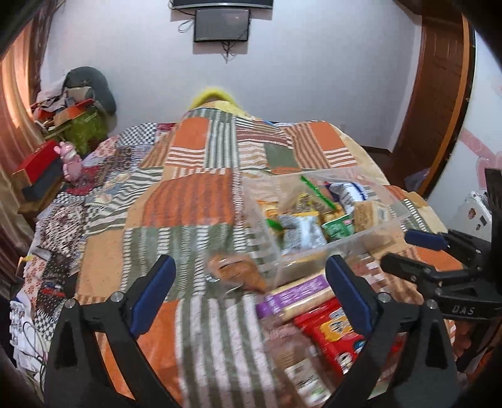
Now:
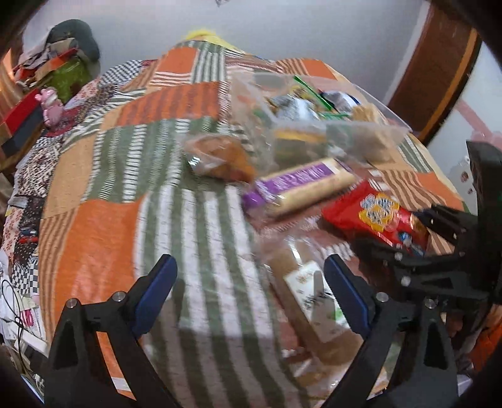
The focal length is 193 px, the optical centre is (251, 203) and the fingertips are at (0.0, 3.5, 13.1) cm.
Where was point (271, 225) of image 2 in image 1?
[278, 326]
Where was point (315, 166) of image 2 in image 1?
[315, 278]
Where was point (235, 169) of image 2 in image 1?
[250, 285]
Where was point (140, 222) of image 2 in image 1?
[177, 326]
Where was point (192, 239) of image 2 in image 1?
[218, 339]
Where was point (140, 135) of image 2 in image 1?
[165, 239]
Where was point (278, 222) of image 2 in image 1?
[283, 324]
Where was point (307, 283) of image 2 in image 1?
[301, 372]
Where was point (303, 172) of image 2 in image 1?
[304, 285]
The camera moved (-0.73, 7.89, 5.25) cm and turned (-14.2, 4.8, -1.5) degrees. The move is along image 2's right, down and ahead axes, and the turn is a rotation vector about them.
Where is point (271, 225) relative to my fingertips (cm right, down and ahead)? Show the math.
In image 1: (278, 326)
Lens distortion: too large to triangulate
Estimated depth ≈ 18.2 cm
Right of the camera = (x - centre x) × depth / focal length = (271 - 251) × 18.2 / 193 = 1.9 cm
Down from the camera = (y - centre y) × depth / focal length = (225 - 203) × 18.2 / 193 = 2.1 cm
Offset = (right, down, depth) - fingertips = (1.9, 2.1, 18.2) - (0.0, 3.5, 13.1) = (1.9, -1.4, 5.1) cm
Between the fingers? no
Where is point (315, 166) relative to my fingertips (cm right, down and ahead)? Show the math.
In image 1: (315, 278)
Lens distortion: too large to triangulate
Estimated depth ≈ 19.5 cm
Right of the camera ≈ 6.8 cm
Down from the camera ≈ -3.9 cm
Offset = (right, down, depth) - fingertips = (6.8, -3.9, 19.5) - (0.0, 3.5, 13.1) = (6.8, -7.4, 6.4) cm
Between the fingers? no
